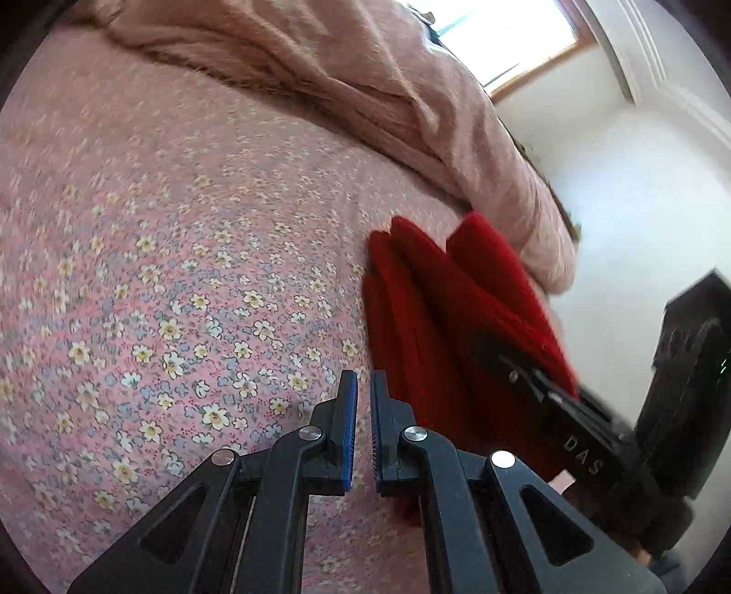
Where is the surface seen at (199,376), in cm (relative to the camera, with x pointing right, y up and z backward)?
(-8.0, -3.3, -11.5)

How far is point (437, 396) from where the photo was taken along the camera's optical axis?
169 mm

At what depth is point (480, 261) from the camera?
19.1 centimetres

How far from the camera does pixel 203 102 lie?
0.177 m

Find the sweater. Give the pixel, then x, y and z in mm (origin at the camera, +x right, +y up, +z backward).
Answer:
[434, 297], at (51, 7, -202)

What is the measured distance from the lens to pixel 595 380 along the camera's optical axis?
126.5 cm

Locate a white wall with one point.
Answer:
(640,206)

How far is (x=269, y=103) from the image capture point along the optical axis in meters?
0.239

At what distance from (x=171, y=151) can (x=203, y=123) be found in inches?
2.06

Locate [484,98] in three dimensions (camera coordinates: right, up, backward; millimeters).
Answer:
(186, 328, -322)

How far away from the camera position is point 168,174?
0.139m

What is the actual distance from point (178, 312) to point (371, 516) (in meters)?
0.163

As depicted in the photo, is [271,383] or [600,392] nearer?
[271,383]

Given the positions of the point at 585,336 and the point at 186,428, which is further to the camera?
the point at 585,336

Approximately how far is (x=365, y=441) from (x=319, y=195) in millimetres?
200

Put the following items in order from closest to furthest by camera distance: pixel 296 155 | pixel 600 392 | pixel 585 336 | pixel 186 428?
pixel 186 428, pixel 296 155, pixel 600 392, pixel 585 336

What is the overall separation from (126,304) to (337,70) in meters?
0.323

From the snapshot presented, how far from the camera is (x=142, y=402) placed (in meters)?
0.090

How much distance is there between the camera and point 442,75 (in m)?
0.276
